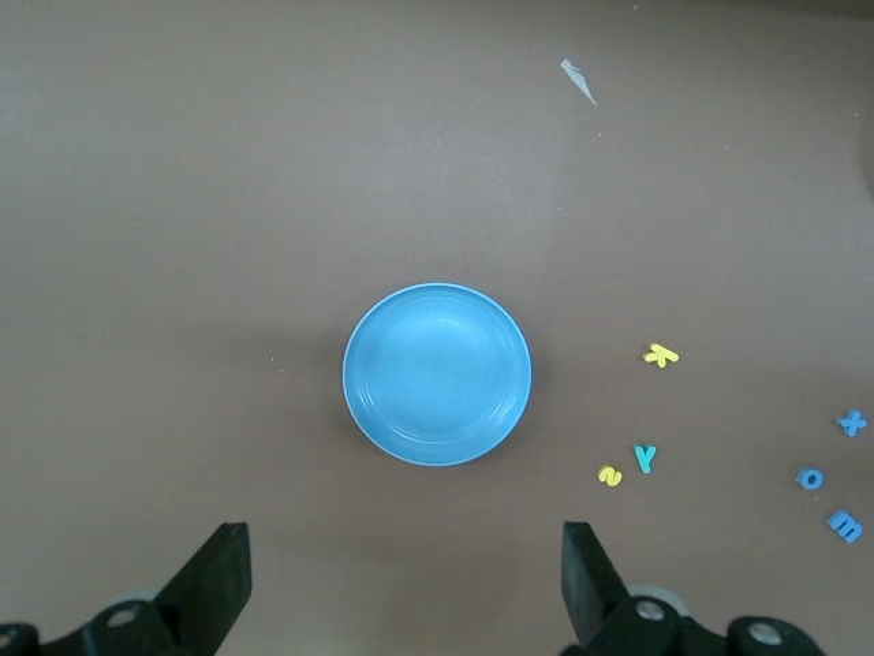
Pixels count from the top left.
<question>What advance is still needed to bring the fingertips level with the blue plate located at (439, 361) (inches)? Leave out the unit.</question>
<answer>16.2</answer>
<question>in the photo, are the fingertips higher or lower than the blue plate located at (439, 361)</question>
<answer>lower</answer>
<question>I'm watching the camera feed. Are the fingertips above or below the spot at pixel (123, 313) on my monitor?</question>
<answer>below</answer>
